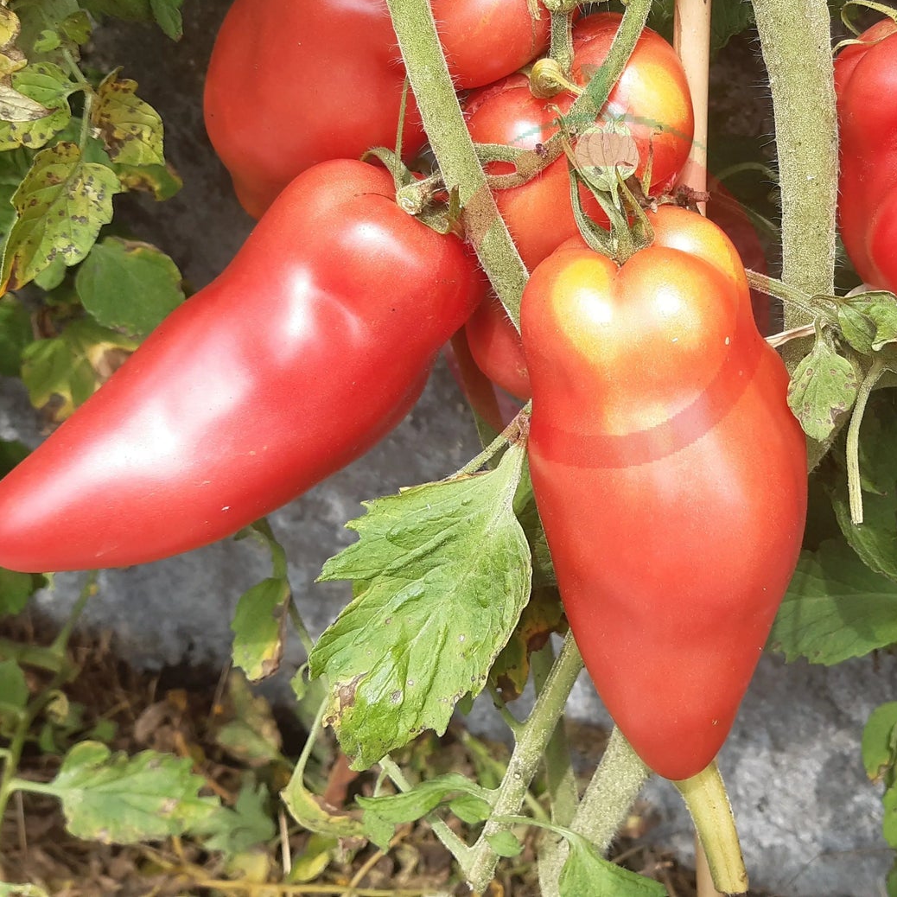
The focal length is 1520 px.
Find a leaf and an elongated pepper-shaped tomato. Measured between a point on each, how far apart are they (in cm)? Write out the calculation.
Leaf: pixel (423, 608), depth ≈ 35.5 cm
Elongated pepper-shaped tomato: pixel (662, 479), depth ≈ 34.1 cm
Offset across the image ≈ 6.4 cm
Depth offset = 35.5 - 34.1 = 1.4 cm
Distance = sqrt(offset across the image^2 + depth offset^2) = sqrt(6.4^2 + 1.4^2) = 6.6 cm
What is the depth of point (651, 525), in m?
0.344
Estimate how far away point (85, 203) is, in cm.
41.9
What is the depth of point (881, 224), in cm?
37.9
